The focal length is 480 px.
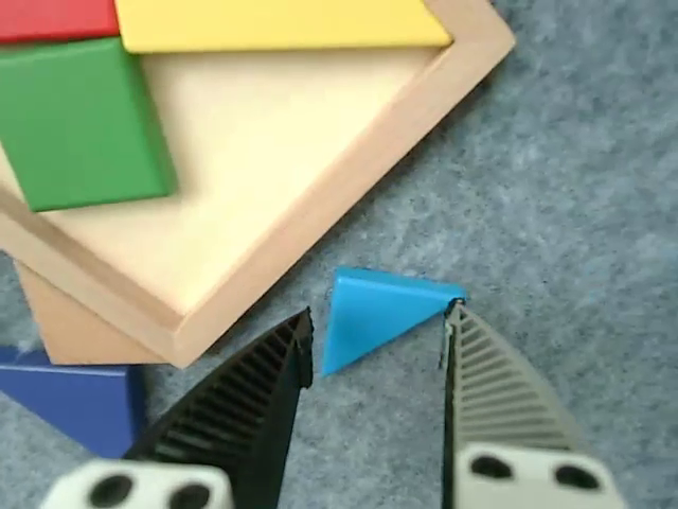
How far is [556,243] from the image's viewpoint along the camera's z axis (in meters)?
0.128

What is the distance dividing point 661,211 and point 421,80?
0.074 meters

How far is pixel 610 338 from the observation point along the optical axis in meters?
0.141

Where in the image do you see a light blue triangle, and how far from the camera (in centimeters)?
(366, 306), 12.7 centimeters

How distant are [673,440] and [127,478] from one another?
169 mm

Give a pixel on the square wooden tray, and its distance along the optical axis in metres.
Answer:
[351, 175], 0.113 metres

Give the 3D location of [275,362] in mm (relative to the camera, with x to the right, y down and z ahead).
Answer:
(-14, 24, 108)

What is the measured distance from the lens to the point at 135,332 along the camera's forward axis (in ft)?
0.434

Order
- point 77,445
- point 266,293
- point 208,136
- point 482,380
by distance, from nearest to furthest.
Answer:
point 482,380, point 208,136, point 266,293, point 77,445

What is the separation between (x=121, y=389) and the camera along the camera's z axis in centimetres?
14.1

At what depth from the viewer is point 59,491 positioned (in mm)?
69

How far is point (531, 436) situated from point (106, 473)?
6.7cm

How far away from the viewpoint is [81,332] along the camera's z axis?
0.133 m

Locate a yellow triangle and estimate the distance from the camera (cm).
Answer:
[275, 20], 9.7 cm

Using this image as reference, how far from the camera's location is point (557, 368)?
0.479 ft

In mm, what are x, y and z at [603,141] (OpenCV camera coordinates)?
(64, -27, 117)

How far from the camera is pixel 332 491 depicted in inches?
6.68

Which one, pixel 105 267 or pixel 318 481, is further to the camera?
pixel 318 481

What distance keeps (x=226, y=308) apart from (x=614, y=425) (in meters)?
0.129

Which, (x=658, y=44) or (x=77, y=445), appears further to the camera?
(x=77, y=445)

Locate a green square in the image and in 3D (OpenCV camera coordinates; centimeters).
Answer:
(79, 122), at (-5.7, -2.9, 10.7)
